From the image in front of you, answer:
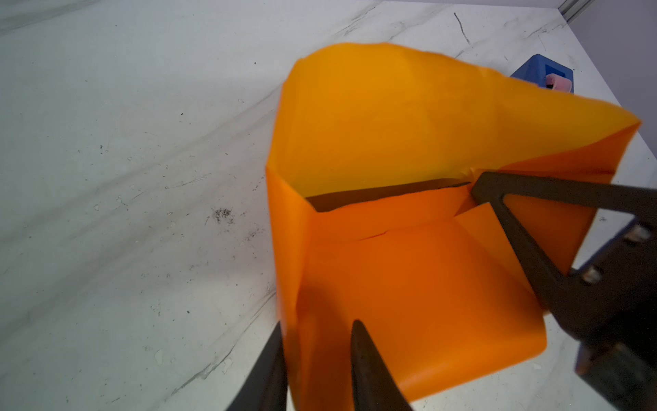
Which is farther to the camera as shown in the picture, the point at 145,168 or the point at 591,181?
the point at 145,168

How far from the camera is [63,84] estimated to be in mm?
252

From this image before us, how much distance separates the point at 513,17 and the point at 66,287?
75.9 cm

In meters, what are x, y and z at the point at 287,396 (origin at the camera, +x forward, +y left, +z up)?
(0.082, 0.012, -0.064)

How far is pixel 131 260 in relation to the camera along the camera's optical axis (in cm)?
21.2

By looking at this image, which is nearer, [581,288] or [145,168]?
[581,288]

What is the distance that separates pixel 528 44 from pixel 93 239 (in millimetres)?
705

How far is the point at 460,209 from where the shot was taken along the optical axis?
0.470ft

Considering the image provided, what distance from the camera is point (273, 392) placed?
64 mm

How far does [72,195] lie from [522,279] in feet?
1.17

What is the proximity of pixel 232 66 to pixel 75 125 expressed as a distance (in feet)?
0.58

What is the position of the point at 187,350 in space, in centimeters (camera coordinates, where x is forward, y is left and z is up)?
(19.8, 11.6, -11.8)

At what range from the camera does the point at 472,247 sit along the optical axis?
0.429 ft

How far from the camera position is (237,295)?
0.22m

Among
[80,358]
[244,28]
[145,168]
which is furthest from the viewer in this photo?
[244,28]

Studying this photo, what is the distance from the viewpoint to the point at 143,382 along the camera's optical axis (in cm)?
18.7

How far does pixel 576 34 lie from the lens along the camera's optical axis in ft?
1.60

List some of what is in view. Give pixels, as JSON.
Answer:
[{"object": "gift box", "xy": [373, 196]}, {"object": "paper", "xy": [409, 284]}]
